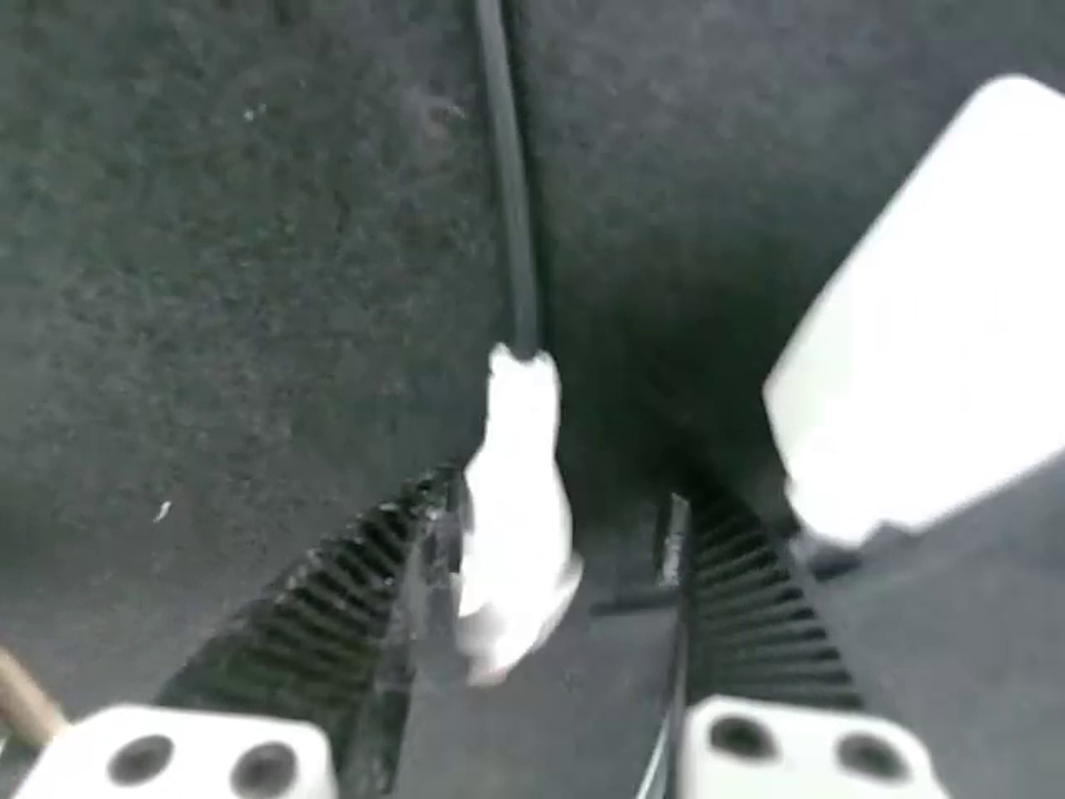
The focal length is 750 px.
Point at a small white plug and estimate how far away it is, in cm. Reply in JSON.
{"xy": [513, 501], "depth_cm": 12.1}
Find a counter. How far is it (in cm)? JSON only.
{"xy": [202, 250], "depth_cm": 9.6}
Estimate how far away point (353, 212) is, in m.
0.09
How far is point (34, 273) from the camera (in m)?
0.10
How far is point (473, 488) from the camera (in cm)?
12.1
